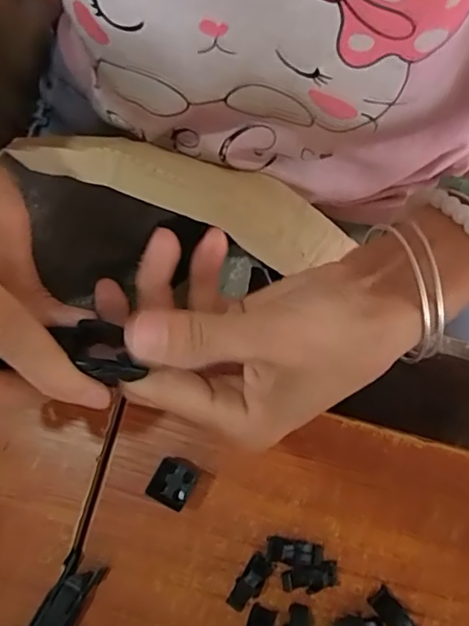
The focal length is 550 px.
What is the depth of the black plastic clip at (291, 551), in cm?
26.7
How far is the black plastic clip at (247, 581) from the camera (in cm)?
26.4
